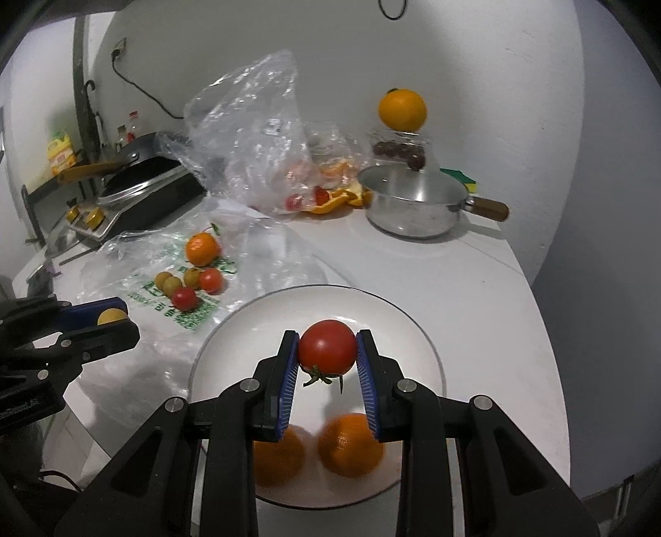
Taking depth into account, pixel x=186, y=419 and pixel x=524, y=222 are 78.7 centimeters apart.
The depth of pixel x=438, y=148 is 51.9 centimeters.
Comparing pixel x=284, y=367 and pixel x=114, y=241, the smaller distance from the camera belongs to pixel x=284, y=367.
